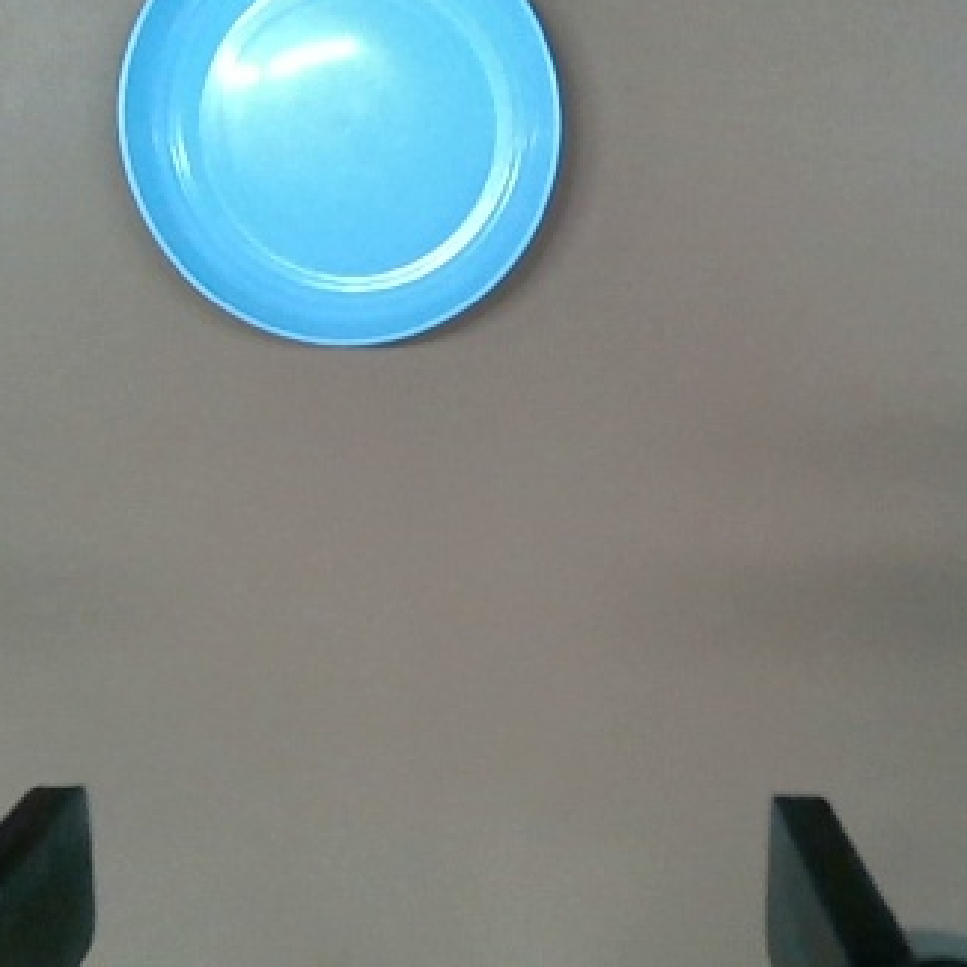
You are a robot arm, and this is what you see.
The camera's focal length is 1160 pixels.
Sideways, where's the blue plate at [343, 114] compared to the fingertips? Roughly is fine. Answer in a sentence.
The off-center distance of the blue plate from the gripper centerline is 6 centimeters to the left.
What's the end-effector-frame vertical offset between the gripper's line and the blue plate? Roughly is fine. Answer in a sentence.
The up/down move of the end effector in its own frame that lines it up with the blue plate is 15 centimeters up.
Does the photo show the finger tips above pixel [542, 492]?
No.
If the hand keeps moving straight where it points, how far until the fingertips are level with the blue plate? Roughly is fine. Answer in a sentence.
The forward offset of the blue plate from the gripper's fingertips along the approach axis is 38 centimeters.
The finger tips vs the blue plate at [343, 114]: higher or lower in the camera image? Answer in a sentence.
The finger tips are lower in the camera image.
